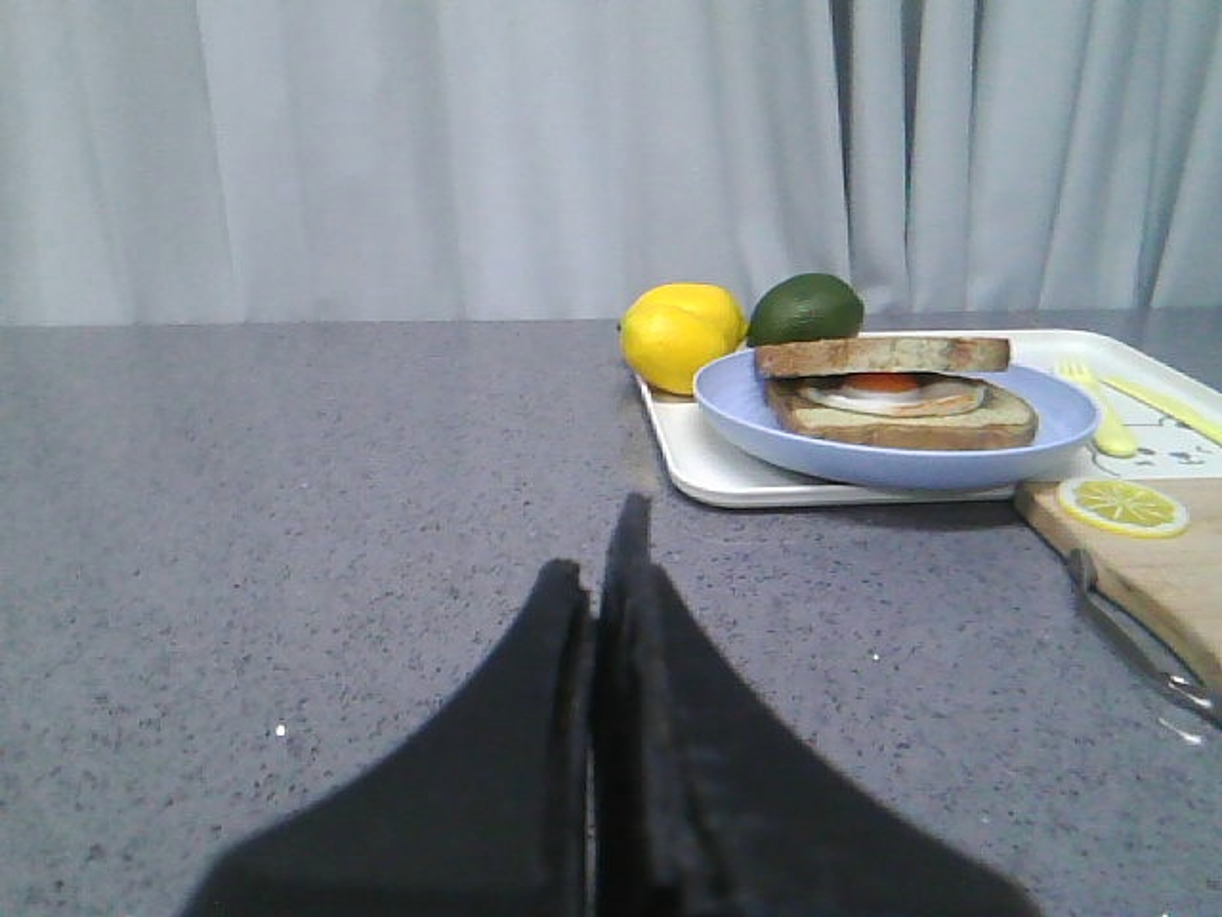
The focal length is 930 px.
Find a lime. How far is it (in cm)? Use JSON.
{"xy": [808, 306], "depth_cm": 65.8}
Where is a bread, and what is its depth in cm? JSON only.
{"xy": [888, 352], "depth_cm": 50.9}
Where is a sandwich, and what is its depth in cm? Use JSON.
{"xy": [888, 390], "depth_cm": 52.0}
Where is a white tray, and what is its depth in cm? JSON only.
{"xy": [711, 469], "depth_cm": 52.5}
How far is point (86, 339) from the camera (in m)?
0.748
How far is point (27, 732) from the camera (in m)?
0.329
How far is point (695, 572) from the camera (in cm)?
42.9
